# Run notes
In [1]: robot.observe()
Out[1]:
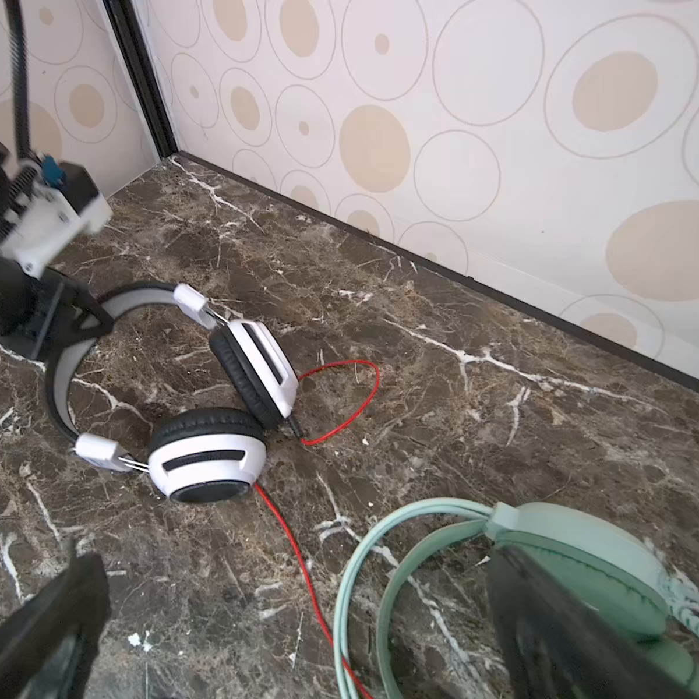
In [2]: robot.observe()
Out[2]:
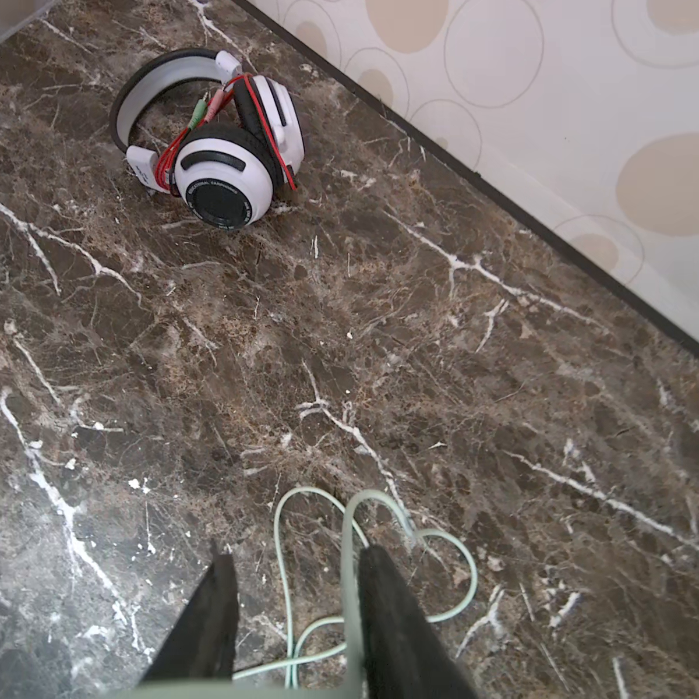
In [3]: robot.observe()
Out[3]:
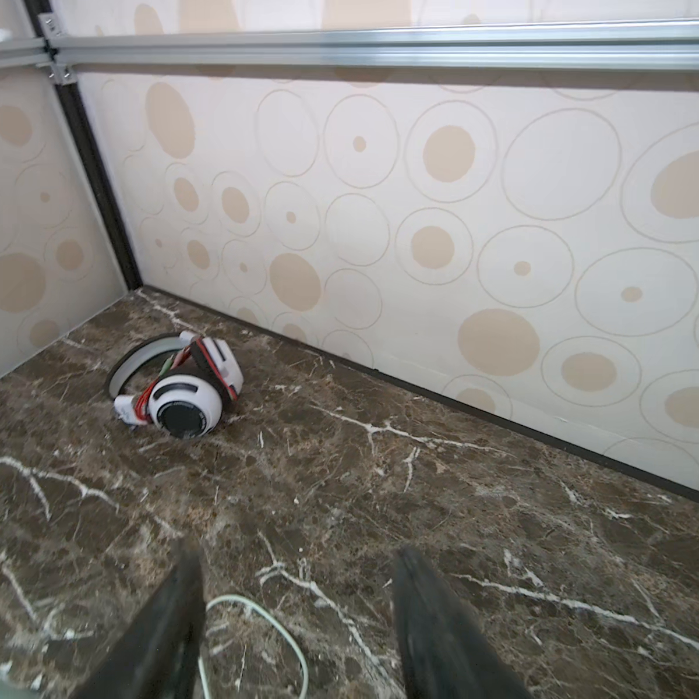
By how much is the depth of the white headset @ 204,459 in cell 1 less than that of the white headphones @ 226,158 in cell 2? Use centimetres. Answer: 6.4 cm
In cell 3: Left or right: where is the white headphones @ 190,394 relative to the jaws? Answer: left
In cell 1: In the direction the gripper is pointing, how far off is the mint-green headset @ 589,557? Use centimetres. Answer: 9.9 cm
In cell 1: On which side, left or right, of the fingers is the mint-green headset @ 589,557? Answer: right
